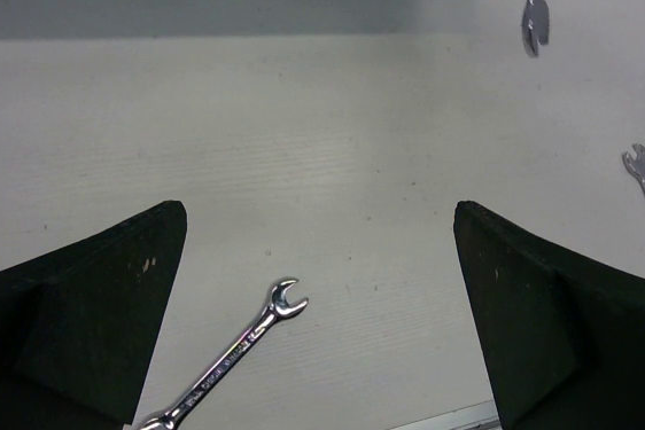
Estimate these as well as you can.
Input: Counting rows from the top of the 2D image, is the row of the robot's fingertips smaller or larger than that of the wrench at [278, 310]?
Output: smaller
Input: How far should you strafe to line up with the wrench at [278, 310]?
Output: 1.4 inches to the left
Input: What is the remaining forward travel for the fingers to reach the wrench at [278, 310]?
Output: 1.7 inches
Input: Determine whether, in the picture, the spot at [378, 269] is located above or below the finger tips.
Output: below
